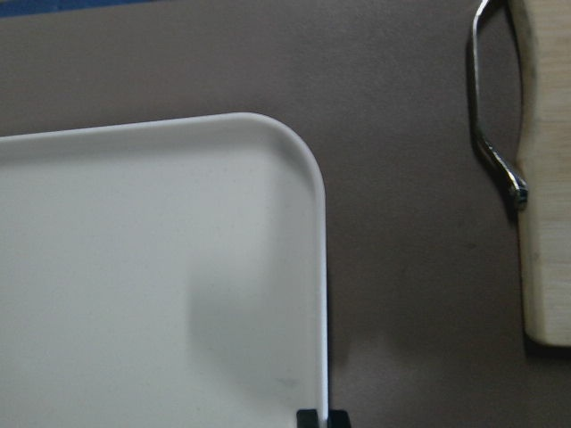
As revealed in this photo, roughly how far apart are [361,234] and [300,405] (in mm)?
85

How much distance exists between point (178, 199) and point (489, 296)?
157 millimetres

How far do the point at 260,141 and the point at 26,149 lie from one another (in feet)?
0.437

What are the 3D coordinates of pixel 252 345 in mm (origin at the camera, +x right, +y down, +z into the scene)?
(-17, 64, 199)

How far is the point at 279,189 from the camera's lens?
205 millimetres

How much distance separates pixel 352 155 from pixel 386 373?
105 mm

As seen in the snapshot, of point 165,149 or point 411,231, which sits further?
point 165,149

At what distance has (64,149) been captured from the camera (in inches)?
8.92

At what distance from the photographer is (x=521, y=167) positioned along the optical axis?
0.180 metres

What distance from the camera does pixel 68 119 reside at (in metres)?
0.234

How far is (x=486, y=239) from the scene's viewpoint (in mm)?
189

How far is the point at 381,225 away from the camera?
0.199 m

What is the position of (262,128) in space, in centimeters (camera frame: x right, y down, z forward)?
(-1.2, -4.2, 20.5)

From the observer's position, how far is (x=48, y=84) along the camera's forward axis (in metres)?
0.238

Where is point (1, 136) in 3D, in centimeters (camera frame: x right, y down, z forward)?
(-16.8, -4.5, 24.2)

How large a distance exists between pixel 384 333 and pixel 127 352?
129mm

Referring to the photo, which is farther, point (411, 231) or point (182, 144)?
point (182, 144)

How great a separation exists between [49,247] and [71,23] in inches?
5.09

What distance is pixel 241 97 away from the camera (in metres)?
0.216

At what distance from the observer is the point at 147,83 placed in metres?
0.226
